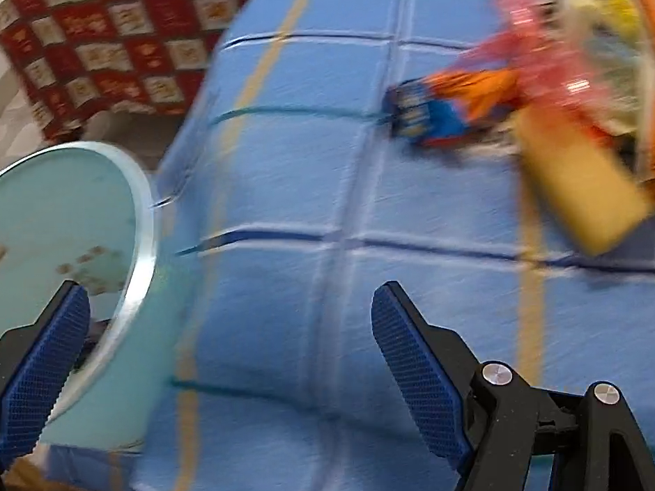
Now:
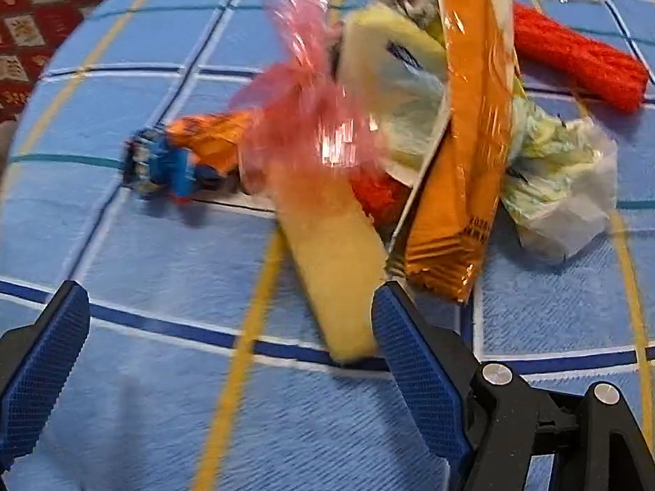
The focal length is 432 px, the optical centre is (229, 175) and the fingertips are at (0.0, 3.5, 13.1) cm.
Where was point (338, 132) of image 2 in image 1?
[579, 87]
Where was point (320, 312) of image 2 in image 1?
[586, 226]
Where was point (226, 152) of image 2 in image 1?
[474, 104]
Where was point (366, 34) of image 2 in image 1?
[578, 14]
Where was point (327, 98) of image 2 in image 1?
[563, 61]
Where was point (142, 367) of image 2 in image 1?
[450, 290]
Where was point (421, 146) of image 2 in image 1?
[628, 102]
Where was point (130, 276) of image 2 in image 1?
[415, 211]
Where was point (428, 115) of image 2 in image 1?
[627, 79]
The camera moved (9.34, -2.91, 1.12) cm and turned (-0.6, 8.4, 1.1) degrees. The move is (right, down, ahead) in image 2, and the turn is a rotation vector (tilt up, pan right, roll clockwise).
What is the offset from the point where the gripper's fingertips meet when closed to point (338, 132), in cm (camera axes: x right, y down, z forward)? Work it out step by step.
In image 1: (579, 87)
Lens distortion: too large to triangulate
Estimated depth ≈ 15.4 cm
Right of the camera = (x − centre x) × depth / focal length = (338 − 229) × 15.4 / 432 = 3.9 cm
Down from the camera = (y − centre y) × depth / focal length = (132 − 175) × 15.4 / 432 = -1.5 cm
From the fingertips = (right, down, depth) − fingertips = (3.9, -1.5, 15.4) − (0.0, 3.5, 13.1) = (3.9, -5.0, 2.3) cm
Would closing now pinch that exact spot? no
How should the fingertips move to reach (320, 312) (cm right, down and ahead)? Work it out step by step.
In image 1: (586, 226)
Lens distortion: too large to triangulate
Estimated depth ≈ 13.6 cm
Right of the camera ≈ 3.0 cm
Down from the camera ≈ 4.5 cm
From the fingertips = (right, down, depth) − fingertips = (3.0, 4.5, 13.6) − (0.0, 3.5, 13.1) = (3.0, 1.0, 0.5) cm
Would closing now pinch that exact spot? maybe
